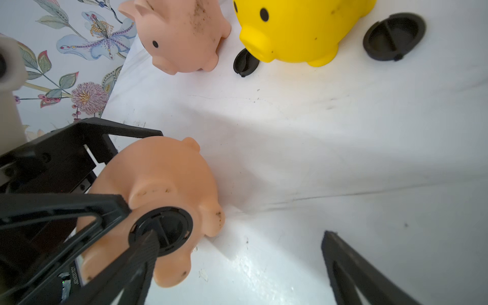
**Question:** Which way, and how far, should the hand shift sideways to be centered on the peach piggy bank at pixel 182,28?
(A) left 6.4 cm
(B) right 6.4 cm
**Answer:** (A)

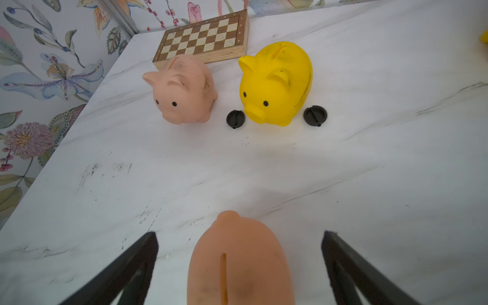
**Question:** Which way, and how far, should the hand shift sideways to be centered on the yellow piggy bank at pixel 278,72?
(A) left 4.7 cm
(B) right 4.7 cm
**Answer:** (B)

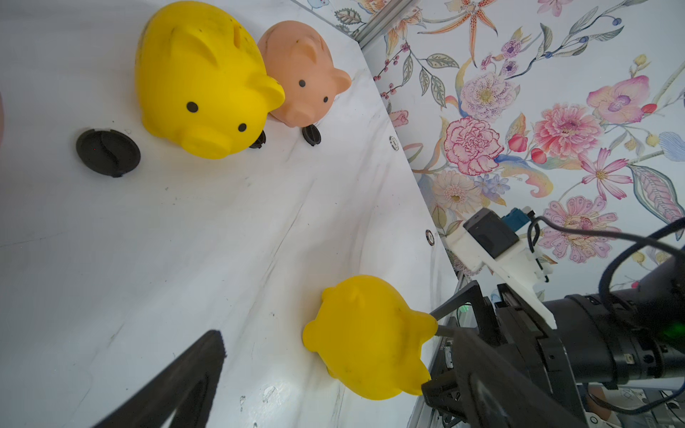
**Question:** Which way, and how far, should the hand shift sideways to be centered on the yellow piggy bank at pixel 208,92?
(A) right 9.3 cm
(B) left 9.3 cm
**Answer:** (B)

